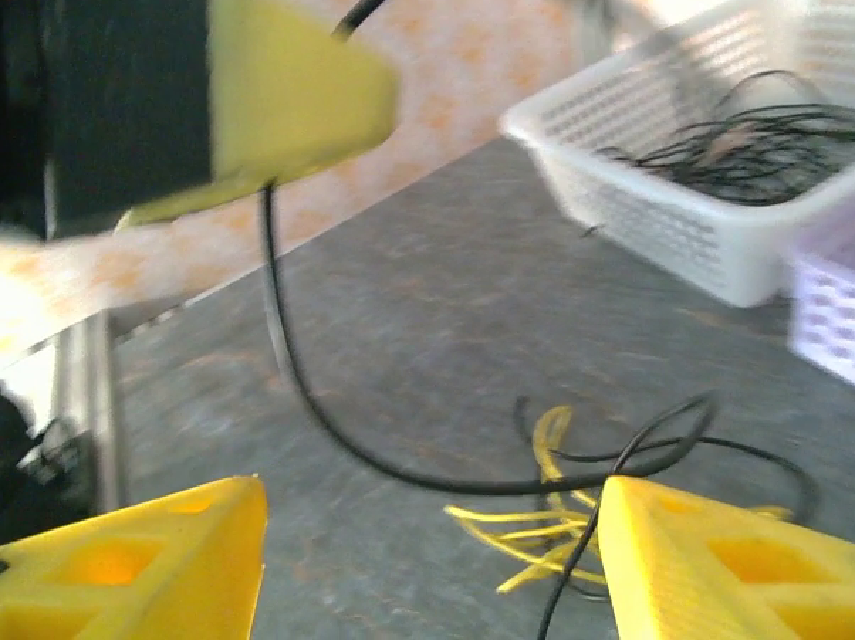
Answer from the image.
How far must I translate sideways so my jaws align with the lilac basket at pixel (834, 334)? Use cm.
Answer:
21.6 cm to the right
How far ahead, along the approach direction, is the lilac basket at pixel (834, 334) from the gripper fingers? Use cm.
Answer:
about 18.8 cm
